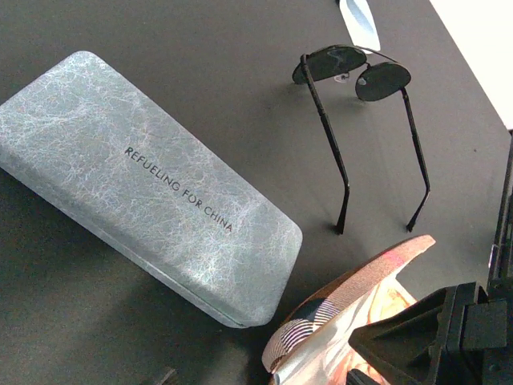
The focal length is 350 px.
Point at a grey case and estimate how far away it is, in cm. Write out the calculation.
Position in the image: (80, 136)
Edge pixels: (21, 91), (285, 283)
Size in pixels = sqrt((285 - 21)^2 + (283 - 91)^2) = 326 px
Real size ≈ 15.6 cm
Distance from the camera = focal length * real size / size in pixels = 350 * 15.6 / 326 = 16.7 cm
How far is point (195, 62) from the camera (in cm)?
24.9
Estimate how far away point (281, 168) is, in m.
0.270
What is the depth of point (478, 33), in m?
0.620
